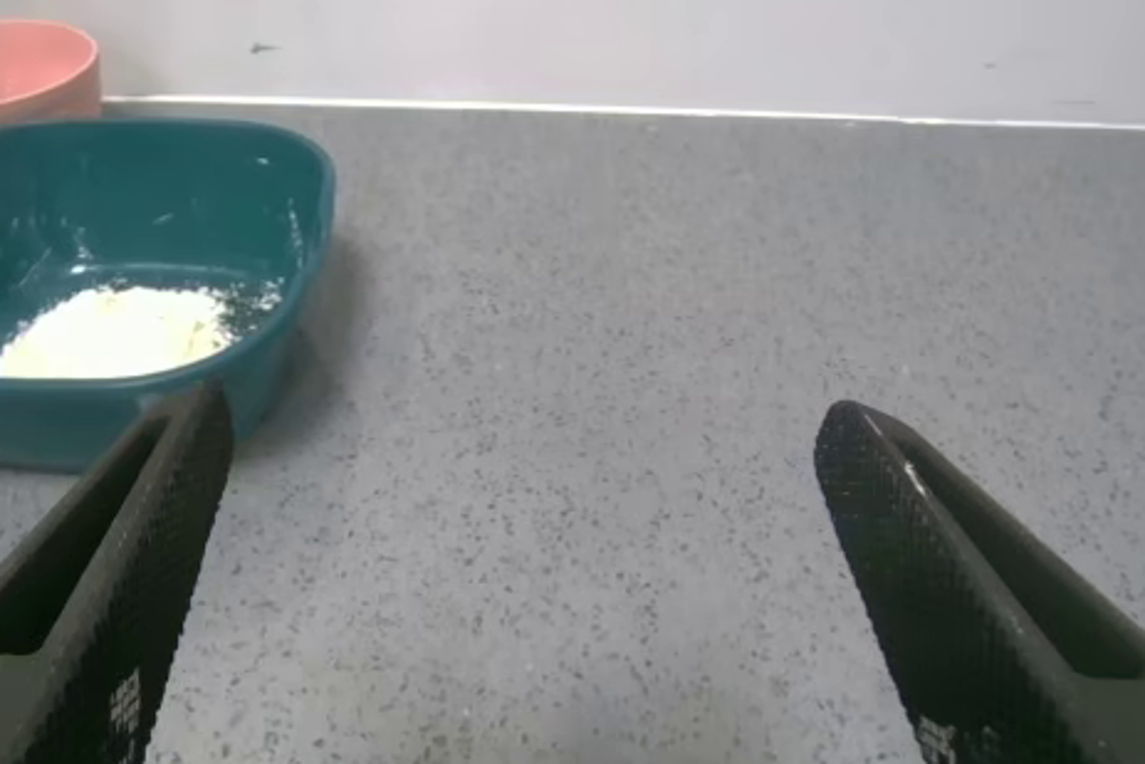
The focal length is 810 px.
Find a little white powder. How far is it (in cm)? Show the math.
Pixel: (129, 332)
Edges: (18, 332), (231, 332)
Apparent size = 231 - 18 = 213 px
Real size ≈ 11.1 cm
Distance from the camera = focal length · real size / apparent size = 810 · 11.1 / 213 = 42.2 cm
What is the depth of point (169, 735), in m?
0.27
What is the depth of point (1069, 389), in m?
0.39
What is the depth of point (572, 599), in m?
0.31
